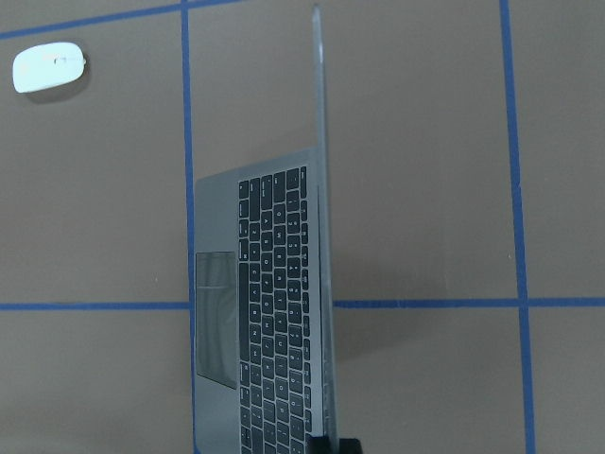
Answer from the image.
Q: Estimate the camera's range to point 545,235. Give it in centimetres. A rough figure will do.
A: ~49 centimeters
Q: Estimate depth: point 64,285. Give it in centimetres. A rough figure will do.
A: ~61 centimeters
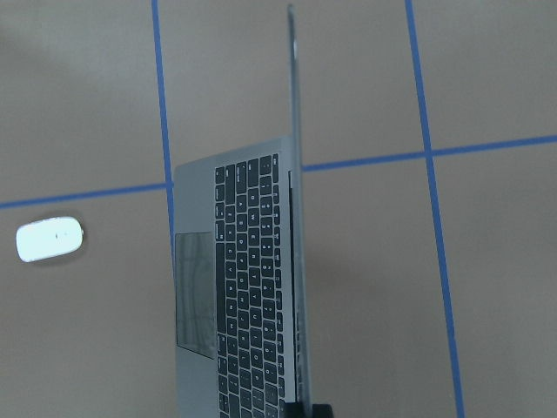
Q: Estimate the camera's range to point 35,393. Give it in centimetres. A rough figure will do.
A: ~64 centimeters
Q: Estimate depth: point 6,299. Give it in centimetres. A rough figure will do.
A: ~66 centimeters
